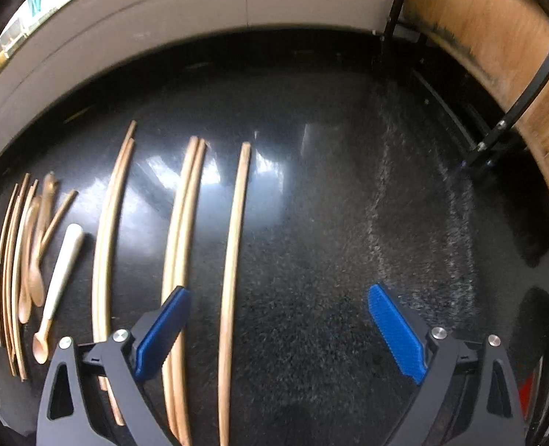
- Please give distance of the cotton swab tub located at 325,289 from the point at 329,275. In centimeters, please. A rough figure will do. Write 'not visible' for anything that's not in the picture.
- not visible
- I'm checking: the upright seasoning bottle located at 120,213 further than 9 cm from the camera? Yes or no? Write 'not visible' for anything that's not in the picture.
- not visible
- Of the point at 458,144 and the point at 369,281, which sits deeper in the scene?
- the point at 458,144
